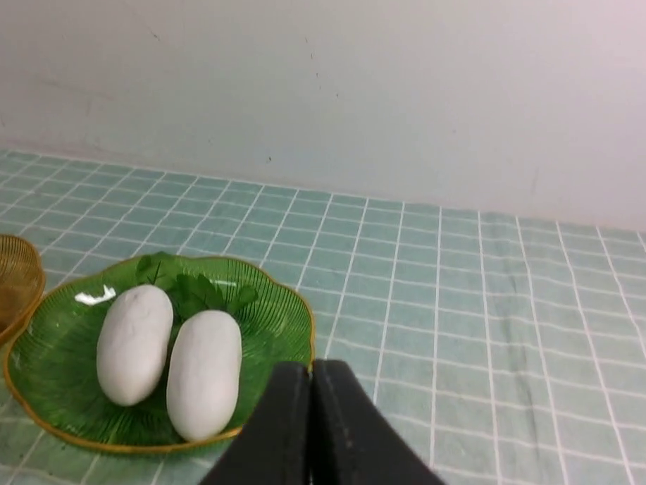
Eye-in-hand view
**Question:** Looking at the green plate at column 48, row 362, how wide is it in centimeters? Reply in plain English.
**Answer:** Maybe 25.0 cm.

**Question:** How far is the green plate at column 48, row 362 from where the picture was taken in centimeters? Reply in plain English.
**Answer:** Close to 55.1 cm.

